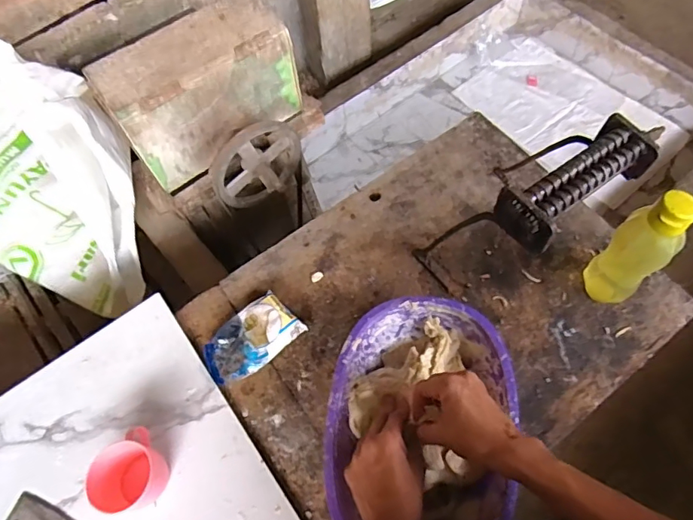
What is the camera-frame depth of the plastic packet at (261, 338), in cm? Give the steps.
Edges: (210, 374), (290, 311)
Real span across the view: about 14.0 cm
Span in pixels = sqrt((290 - 210)^2 + (374 - 311)^2) = 102 px
Focal length: about 490 px
Distance from the camera = focal length * real span / span in pixels = 490 * 14.0 / 102 = 67.3 cm
